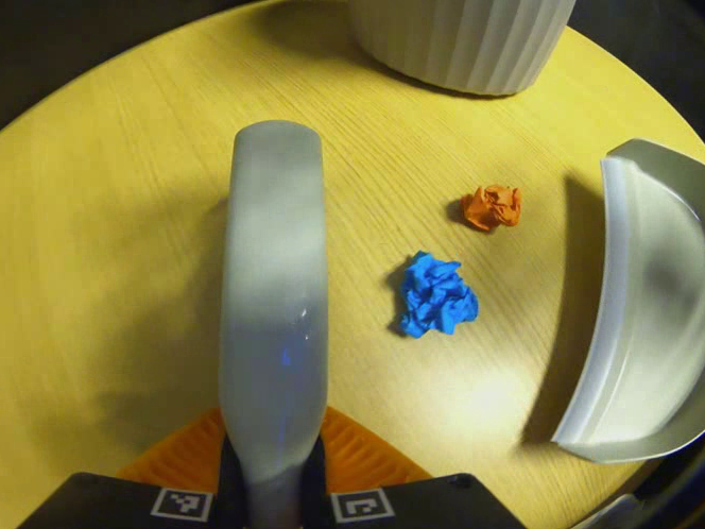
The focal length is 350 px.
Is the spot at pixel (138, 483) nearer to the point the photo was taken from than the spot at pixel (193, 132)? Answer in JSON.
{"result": true}
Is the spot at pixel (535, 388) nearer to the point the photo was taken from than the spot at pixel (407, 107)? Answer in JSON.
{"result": true}
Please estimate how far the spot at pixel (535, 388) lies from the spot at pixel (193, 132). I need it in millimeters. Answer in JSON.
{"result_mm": 265}
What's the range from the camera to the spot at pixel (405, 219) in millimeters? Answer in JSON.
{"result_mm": 175}
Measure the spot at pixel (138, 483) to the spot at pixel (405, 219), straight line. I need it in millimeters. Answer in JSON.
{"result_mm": 169}
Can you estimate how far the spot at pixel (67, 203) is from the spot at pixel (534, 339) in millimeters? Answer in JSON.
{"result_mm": 299}
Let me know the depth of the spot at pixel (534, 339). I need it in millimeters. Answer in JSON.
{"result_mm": 162}
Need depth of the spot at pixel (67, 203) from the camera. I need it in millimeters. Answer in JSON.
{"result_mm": 161}
